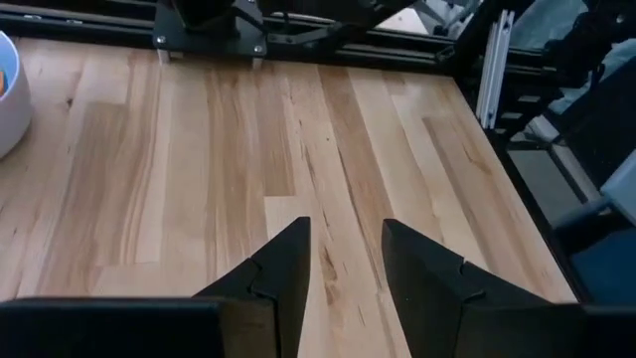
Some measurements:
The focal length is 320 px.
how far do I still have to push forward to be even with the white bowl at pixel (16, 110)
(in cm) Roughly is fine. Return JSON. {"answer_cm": 16}
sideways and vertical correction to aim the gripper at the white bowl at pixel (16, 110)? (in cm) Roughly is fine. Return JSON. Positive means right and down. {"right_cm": -26, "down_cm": -2}
